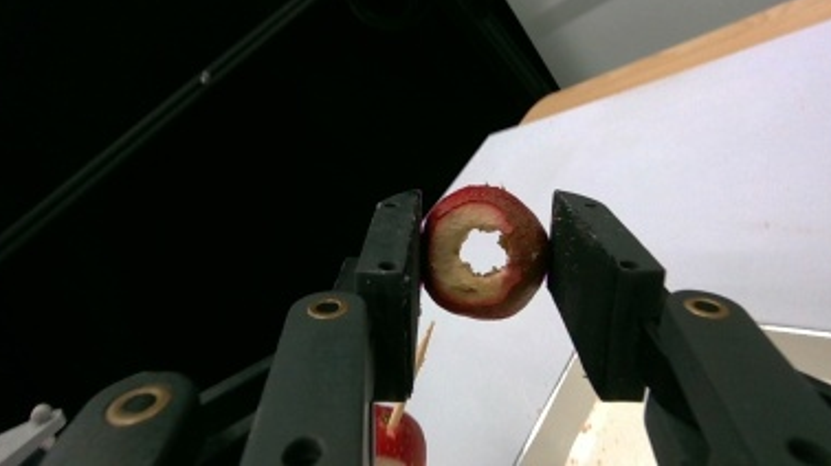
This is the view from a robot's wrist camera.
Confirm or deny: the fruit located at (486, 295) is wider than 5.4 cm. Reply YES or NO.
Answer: NO
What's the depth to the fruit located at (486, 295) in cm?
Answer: 8.5 cm
